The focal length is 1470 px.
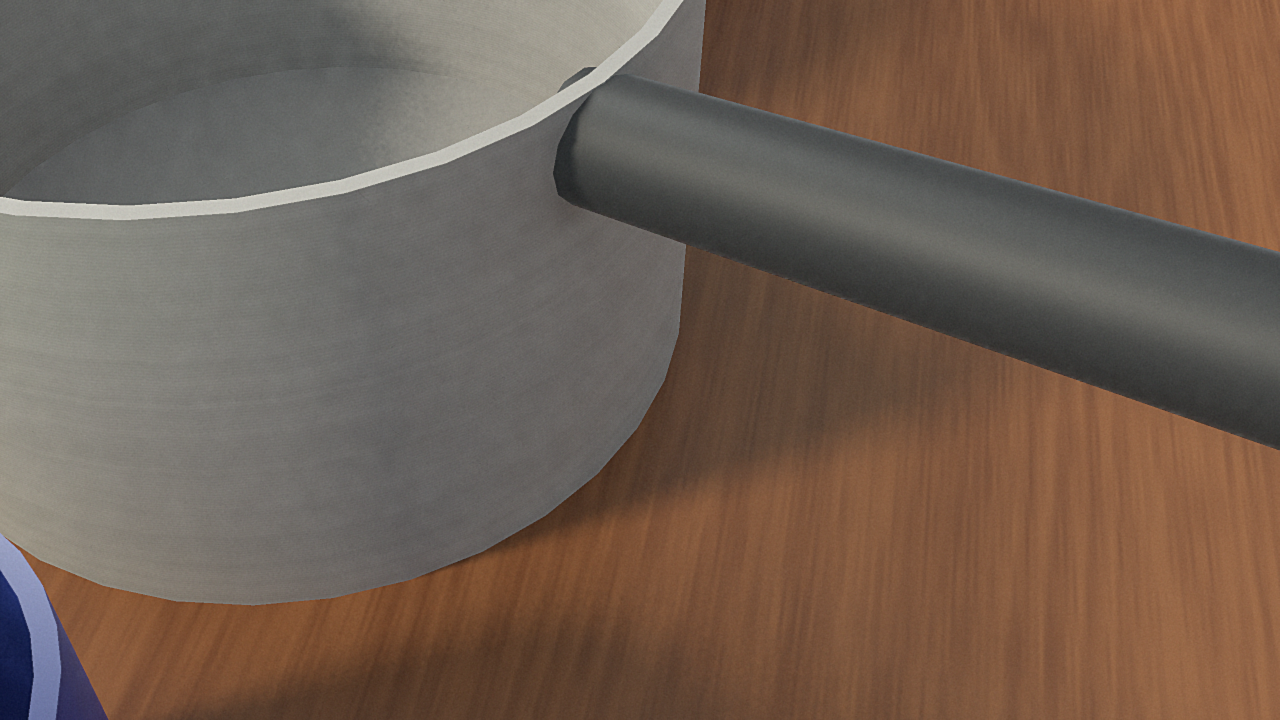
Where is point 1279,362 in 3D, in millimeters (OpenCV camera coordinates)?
(70, 0, 162)

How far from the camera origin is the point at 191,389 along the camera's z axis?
22.3 centimetres

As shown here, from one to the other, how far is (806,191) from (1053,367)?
4.0 centimetres

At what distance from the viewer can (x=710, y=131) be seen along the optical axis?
207mm

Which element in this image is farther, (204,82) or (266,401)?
(204,82)

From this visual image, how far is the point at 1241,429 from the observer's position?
0.554ft

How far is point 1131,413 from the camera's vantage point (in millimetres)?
303

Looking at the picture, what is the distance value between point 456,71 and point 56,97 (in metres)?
0.095

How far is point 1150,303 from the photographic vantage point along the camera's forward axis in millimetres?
170

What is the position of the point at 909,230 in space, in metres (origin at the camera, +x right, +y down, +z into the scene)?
(0.034, -0.017, 0.187)

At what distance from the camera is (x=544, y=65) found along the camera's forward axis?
35.6 centimetres

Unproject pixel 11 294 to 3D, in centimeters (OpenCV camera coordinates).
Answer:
(-9.0, -0.9, 21.1)

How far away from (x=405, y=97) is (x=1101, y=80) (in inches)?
7.09

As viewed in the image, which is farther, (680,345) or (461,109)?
(461,109)

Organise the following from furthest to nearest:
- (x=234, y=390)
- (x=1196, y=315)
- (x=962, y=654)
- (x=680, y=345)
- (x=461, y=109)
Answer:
(x=461, y=109)
(x=680, y=345)
(x=962, y=654)
(x=234, y=390)
(x=1196, y=315)

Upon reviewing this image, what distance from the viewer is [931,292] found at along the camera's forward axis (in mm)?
187

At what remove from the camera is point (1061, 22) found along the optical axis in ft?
1.317

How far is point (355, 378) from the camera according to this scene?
22.9 cm

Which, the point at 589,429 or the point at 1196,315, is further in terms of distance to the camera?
the point at 589,429

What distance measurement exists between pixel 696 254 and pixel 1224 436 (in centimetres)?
11.9

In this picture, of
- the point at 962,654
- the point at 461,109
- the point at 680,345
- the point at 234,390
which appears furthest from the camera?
the point at 461,109

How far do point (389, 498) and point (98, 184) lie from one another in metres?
0.139

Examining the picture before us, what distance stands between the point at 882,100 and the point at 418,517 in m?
0.181
